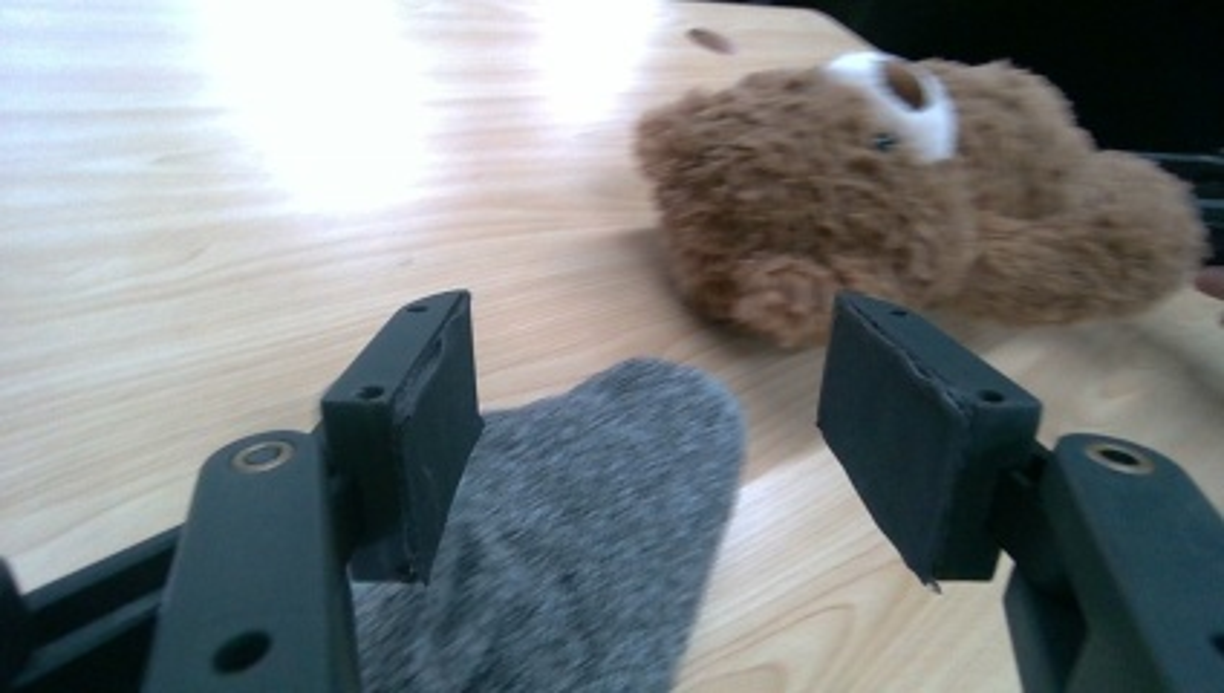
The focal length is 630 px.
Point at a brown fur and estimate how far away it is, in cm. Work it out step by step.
Location: (1037, 229)
Edges: (662, 218), (1165, 174)
Size in the image = sqrt((1165 - 662)^2 + (218 - 174)^2) = 505 px
Physical size ≈ 24.5 cm
Distance from the camera = focal length * physical size / size in the image = 630 * 24.5 / 505 = 30.6 cm
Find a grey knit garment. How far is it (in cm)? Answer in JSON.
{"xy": [555, 610], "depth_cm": 16.9}
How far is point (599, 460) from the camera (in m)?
0.199
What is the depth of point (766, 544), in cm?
23.2
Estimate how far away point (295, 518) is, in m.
0.062
